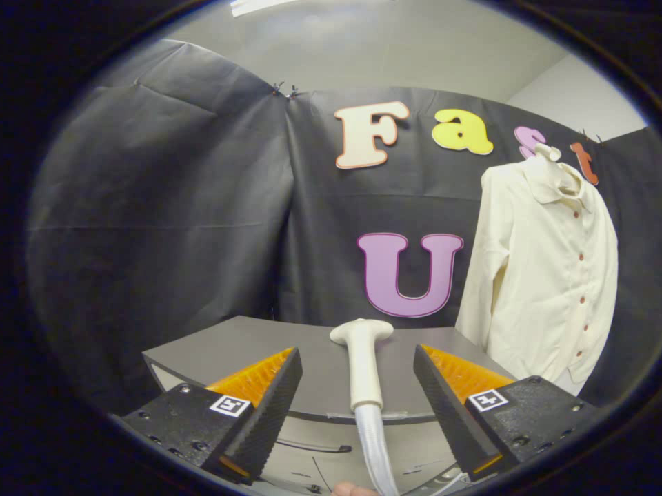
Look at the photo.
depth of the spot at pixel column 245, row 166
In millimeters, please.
Around 582 mm
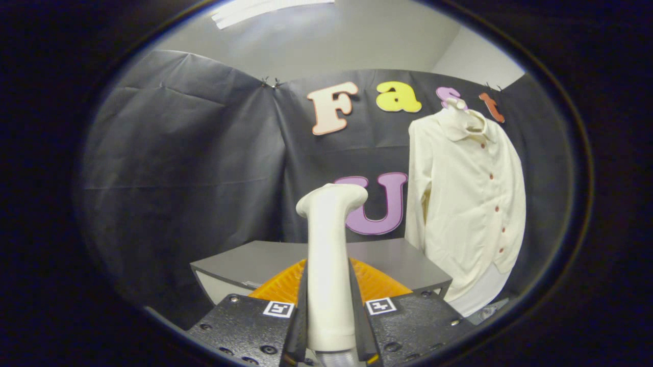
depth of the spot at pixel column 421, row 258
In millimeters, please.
Around 281 mm
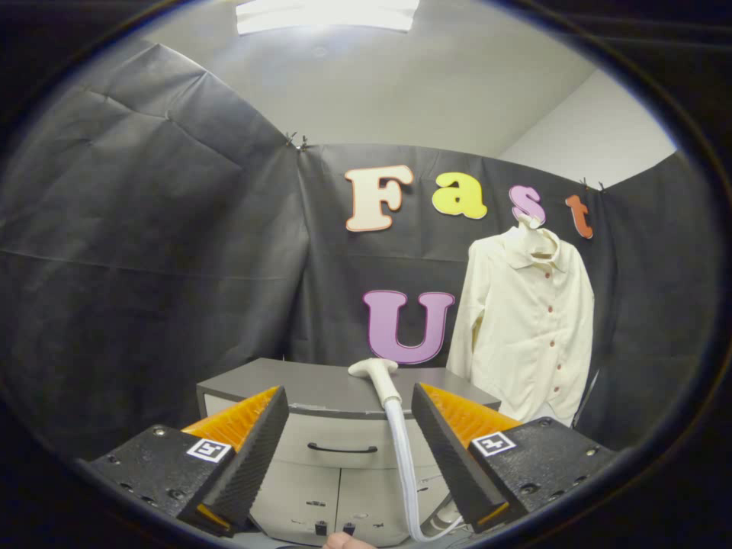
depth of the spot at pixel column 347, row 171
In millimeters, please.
Around 961 mm
